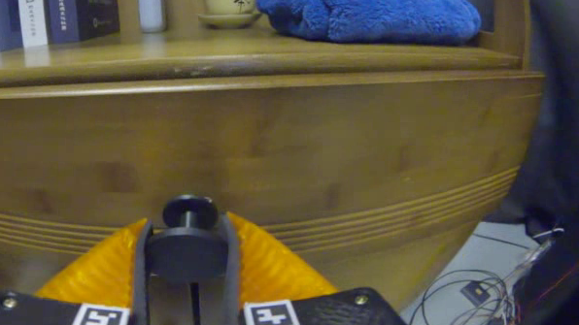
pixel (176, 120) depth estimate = 5in
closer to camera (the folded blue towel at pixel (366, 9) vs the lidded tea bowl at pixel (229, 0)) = the folded blue towel
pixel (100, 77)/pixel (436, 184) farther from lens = pixel (436, 184)
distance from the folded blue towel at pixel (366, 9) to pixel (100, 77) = 7in
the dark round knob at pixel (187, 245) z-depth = 5in
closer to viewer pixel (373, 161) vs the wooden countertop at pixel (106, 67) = the wooden countertop at pixel (106, 67)
